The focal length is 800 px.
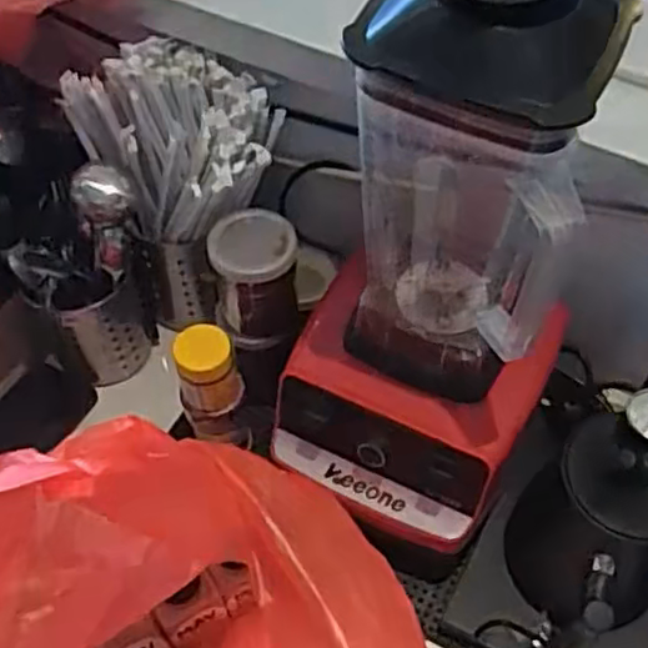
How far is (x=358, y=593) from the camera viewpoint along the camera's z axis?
0.431 m

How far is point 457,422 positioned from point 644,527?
0.488ft

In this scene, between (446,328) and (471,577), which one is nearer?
(446,328)

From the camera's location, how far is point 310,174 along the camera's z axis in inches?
29.05

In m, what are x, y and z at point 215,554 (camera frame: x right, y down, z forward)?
(-0.061, 0.131, 0.446)

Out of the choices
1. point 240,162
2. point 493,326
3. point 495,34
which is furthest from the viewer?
point 240,162

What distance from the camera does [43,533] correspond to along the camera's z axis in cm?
38.9

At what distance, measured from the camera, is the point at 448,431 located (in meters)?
0.583

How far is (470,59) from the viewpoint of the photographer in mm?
385

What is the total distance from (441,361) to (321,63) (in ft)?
0.819

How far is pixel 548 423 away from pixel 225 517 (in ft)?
1.354

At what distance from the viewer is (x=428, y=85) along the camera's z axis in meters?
0.388

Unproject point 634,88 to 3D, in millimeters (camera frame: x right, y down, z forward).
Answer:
(228, -172, 580)

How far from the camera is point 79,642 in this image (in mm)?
409

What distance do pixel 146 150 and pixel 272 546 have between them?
0.383m

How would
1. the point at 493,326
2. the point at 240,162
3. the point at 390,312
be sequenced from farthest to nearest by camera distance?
the point at 240,162 > the point at 390,312 > the point at 493,326

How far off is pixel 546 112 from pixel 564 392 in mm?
415

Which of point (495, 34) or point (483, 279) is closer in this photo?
point (495, 34)

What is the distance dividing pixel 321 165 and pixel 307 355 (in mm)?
207

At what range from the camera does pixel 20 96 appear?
768mm

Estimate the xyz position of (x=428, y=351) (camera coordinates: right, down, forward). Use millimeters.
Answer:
(79, 21, 593)

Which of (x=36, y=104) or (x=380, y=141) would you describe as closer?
(x=380, y=141)

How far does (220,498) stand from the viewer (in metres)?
0.439
